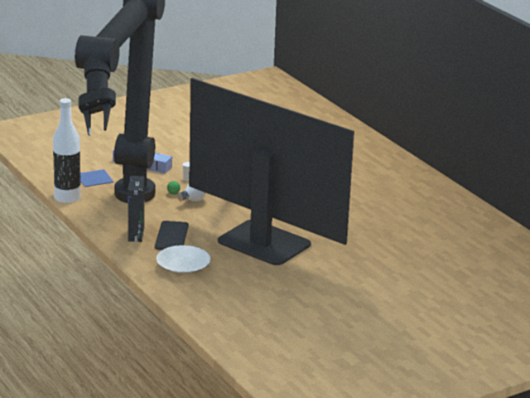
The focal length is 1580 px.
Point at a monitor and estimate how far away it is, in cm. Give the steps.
Location: (270, 170)
Edges: (262, 260), (272, 103)
Apparent size = sqrt((272 - 262)^2 + (260 - 103)^2) = 157 px
Real size: about 43.0 cm
Distance = focal length * real size / apparent size = 1580 * 43.0 / 157 = 432.7 cm
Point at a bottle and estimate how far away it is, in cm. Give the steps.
Location: (66, 157)
Edges: (53, 150), (79, 150)
Apparent size = 79 - 53 = 26 px
Real size: about 7.4 cm
Distance = focal length * real size / apparent size = 1580 * 7.4 / 26 = 449.7 cm
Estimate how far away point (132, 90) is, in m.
4.43
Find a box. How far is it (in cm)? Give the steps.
Location: (136, 208)
Edges: (136, 176), (136, 241)
Apparent size = 241 - 176 = 65 px
Real size: about 17.9 cm
Distance = focal length * real size / apparent size = 1580 * 17.9 / 65 = 435.1 cm
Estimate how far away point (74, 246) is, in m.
5.90
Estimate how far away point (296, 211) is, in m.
4.22
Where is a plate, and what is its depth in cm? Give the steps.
Location: (183, 259)
Edges: (156, 259), (209, 259)
Apparent size = 209 - 156 = 53 px
Real size: about 14.1 cm
Distance = focal length * real size / apparent size = 1580 * 14.1 / 53 = 420.3 cm
